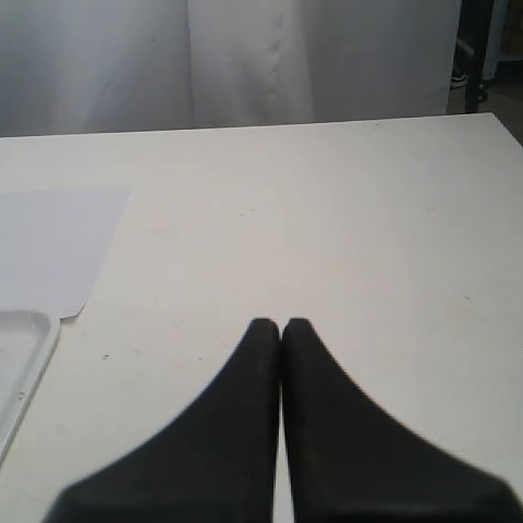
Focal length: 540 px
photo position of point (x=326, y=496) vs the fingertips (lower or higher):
Lower.
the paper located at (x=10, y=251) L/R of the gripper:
Left.
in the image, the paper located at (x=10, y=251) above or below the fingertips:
Above.
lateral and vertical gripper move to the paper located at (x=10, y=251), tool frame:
Left 227 mm; down 101 mm.
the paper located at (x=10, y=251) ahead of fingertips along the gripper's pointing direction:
342 mm.
